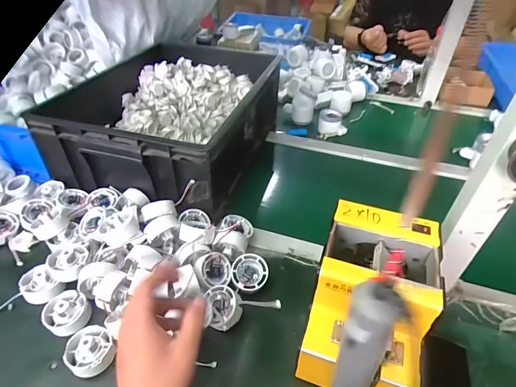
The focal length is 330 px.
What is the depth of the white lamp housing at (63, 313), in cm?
45.1
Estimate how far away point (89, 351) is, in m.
0.397
